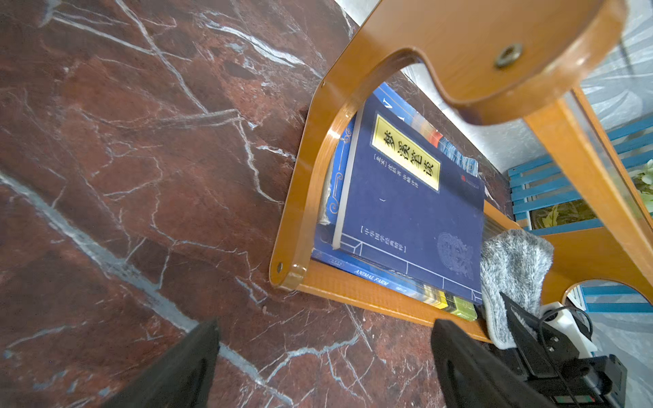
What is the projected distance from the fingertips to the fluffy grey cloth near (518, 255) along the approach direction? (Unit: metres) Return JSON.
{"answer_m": 0.158}

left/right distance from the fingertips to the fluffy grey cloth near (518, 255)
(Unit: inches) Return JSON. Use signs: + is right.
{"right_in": 9.3}

